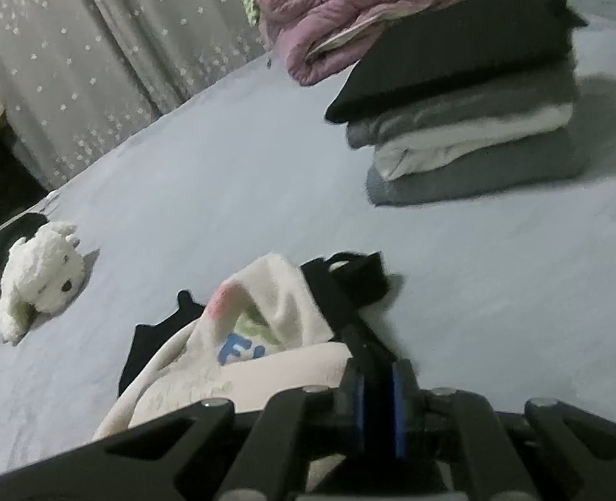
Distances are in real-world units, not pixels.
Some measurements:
**Question:** How far off is pixel [86, 111] from pixel [135, 114]? Say it as you would aloud.
**Answer:** one foot

**Question:** Is pixel [223, 121] more than 5.9 feet from where the picture was taken? Return a boolean.
**Answer:** false

**Question:** Is the separation between pixel [60, 53] and the camera under 10 feet? Return a boolean.
**Answer:** true

**Question:** Which one is less deep in the scene, pixel [86, 111] or pixel [590, 210]?
**Answer:** pixel [590, 210]

